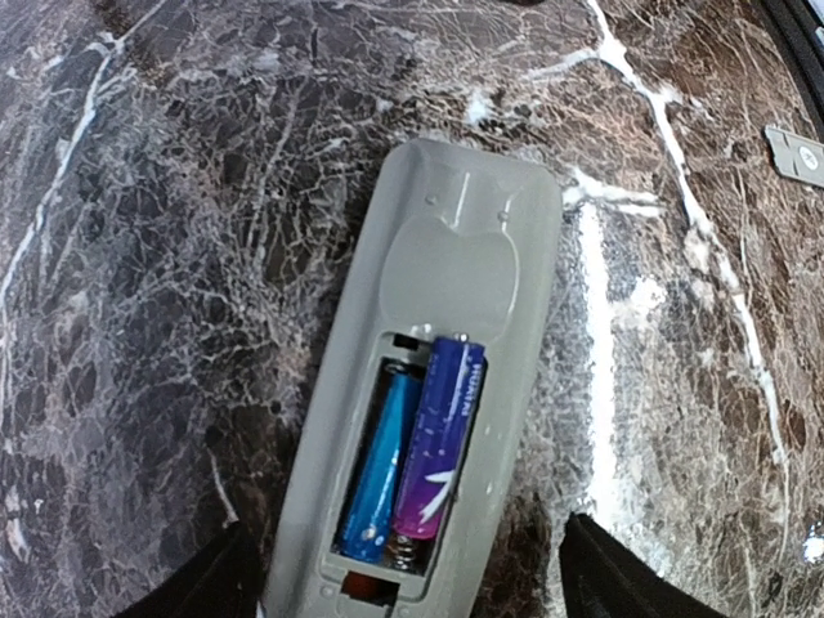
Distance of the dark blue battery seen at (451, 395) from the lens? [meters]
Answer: 0.087
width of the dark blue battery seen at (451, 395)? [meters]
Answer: 0.010
